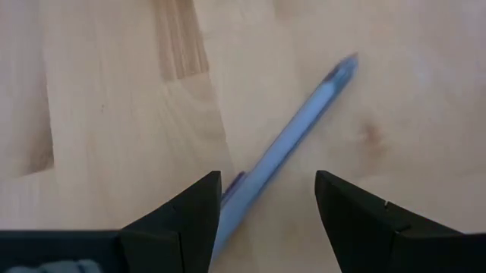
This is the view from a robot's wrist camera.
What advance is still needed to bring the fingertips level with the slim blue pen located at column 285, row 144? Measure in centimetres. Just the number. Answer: 2
